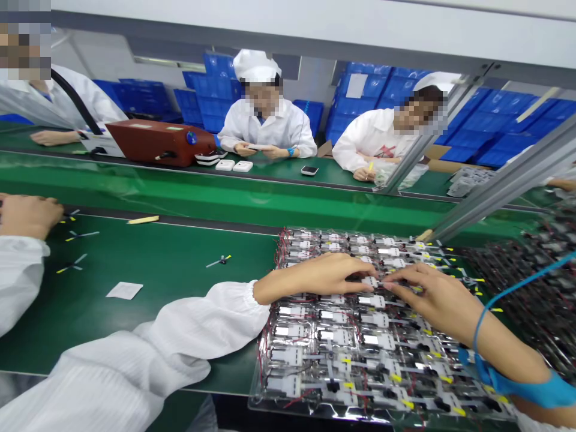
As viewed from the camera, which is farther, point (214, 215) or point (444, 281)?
point (214, 215)

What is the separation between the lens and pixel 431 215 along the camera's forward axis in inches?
30.19

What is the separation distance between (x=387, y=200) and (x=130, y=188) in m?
1.269

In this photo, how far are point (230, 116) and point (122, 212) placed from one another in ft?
2.585

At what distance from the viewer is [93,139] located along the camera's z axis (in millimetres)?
739

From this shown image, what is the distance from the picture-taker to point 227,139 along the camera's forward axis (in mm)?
990

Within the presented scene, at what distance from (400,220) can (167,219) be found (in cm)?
84.8

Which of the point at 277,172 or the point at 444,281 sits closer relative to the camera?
the point at 444,281

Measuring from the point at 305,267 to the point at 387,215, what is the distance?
688mm

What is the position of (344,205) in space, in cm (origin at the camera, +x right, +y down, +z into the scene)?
(27.8, -6.5, 92.2)

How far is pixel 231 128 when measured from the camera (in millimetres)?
973

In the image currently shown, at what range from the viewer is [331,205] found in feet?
3.137

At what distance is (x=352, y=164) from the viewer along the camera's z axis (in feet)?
2.811

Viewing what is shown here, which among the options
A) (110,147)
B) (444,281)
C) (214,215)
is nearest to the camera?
(444,281)

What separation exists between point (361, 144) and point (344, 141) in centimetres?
10.5

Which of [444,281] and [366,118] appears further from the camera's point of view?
[366,118]

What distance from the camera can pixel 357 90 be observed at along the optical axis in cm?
237.1

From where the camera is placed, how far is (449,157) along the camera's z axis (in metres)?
3.403

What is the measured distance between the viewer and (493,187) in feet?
1.083

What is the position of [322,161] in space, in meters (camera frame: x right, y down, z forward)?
(0.193, -0.396, 1.042)

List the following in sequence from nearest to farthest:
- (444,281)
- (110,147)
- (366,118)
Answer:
(444,281) < (110,147) < (366,118)

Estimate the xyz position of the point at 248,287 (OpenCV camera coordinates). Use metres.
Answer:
(-0.053, 0.129, 0.254)

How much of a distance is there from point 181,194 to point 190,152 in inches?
13.09
